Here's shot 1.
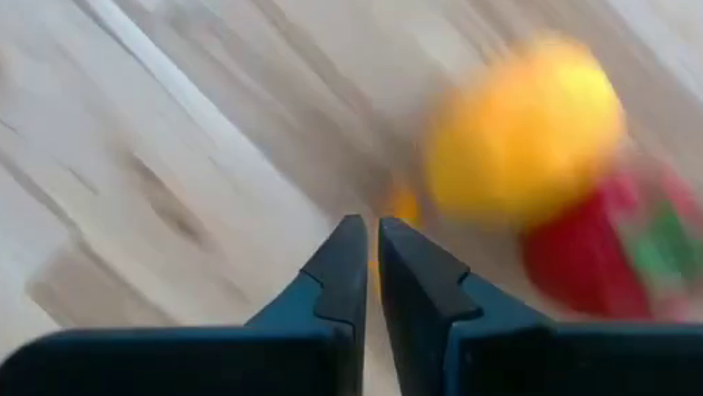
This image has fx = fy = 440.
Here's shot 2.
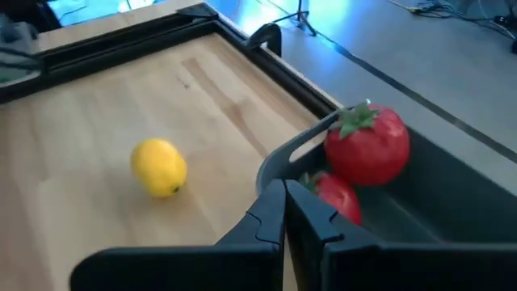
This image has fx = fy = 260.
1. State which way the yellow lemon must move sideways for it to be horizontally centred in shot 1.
left
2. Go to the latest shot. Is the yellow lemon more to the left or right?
left
